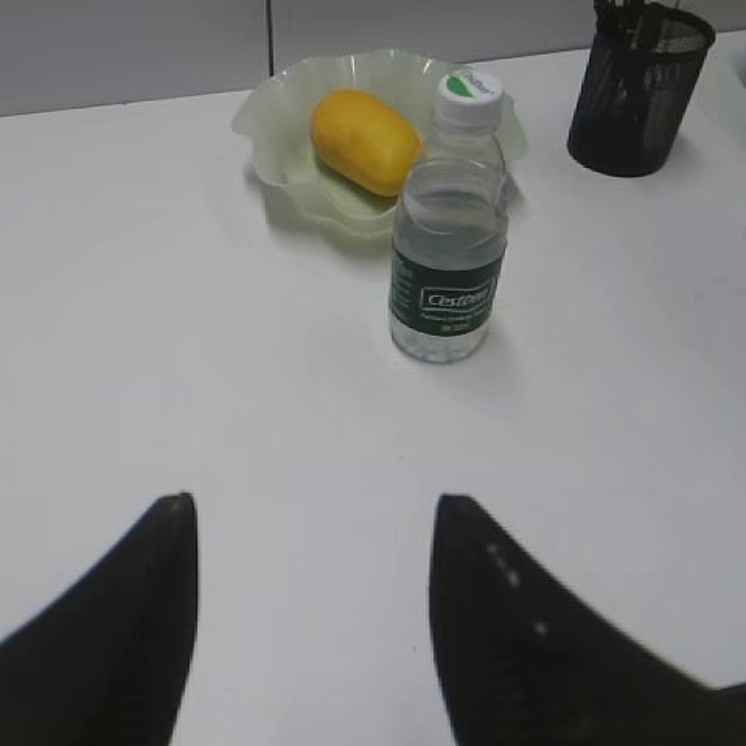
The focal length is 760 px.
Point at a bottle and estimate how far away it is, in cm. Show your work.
Position in the image: (453, 224)
Endpoints: (397, 211), (507, 220)
Apparent span = √((507 - 397)² + (220 - 211)²) = 110 px
Real span ≈ 5.7 cm
Distance from the camera = focal length · real span / apparent span = 760 · 5.7 / 110 = 39.4 cm
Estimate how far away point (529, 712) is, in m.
0.074
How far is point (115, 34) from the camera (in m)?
0.647
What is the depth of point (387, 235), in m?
0.542
